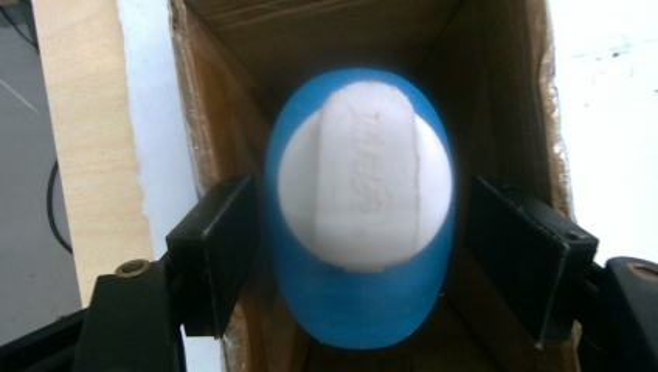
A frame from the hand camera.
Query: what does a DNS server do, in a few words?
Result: Translates domain names into IP addresses
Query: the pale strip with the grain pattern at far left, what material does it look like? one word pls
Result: Wood
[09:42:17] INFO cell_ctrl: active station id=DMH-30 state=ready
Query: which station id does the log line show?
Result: The station id in the log is DMH-30.
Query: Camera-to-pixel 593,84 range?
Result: About 9.6 inches
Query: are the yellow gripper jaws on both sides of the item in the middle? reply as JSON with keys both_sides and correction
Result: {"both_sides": true, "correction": "the jaws are black, not yellow"}
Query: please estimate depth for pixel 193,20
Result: About 3.9 inches
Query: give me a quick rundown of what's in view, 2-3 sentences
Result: The camera looks down into an open cardboard box holding a blue bottle-like item with a white top. Dark gripper jaws sit to its left and right. Outside the box there are white surfaces, a pale strip along the left and a grey area with a dark cable.
